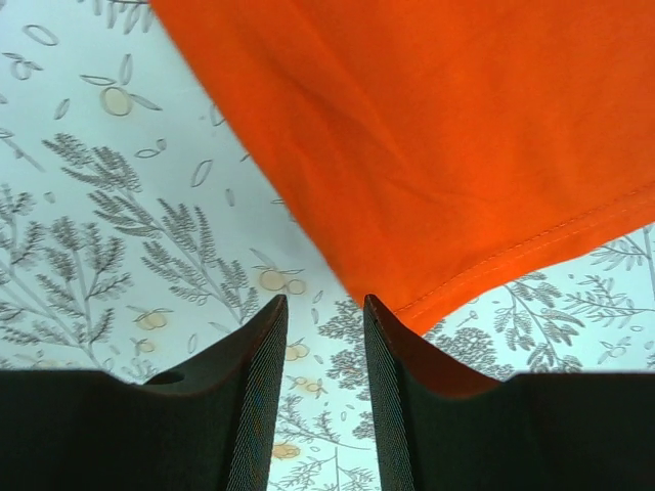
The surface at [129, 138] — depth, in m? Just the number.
0.138
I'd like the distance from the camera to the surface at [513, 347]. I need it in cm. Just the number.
20.8
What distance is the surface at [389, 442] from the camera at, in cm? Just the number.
8.2
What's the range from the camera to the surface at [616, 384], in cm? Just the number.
3.3
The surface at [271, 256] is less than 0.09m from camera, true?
No.
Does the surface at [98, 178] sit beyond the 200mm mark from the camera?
No.
